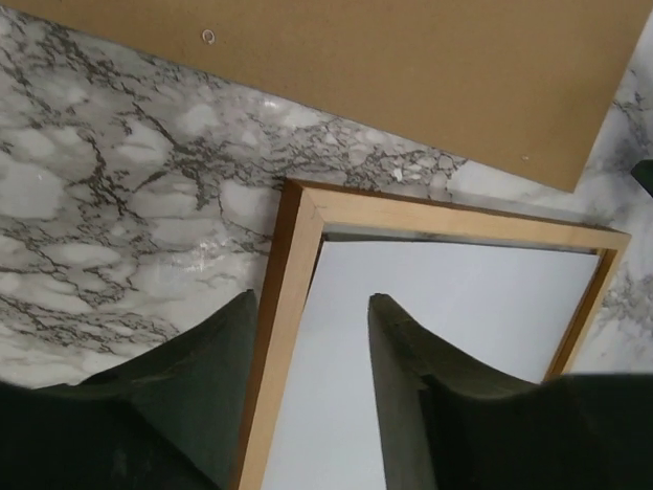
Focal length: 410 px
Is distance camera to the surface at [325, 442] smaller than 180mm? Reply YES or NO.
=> NO
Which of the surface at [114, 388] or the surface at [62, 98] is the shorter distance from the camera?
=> surface at [114, 388]
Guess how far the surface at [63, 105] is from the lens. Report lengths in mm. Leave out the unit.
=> 148
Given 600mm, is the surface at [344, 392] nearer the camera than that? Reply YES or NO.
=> YES
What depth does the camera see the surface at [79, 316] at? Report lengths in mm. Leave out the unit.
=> 176
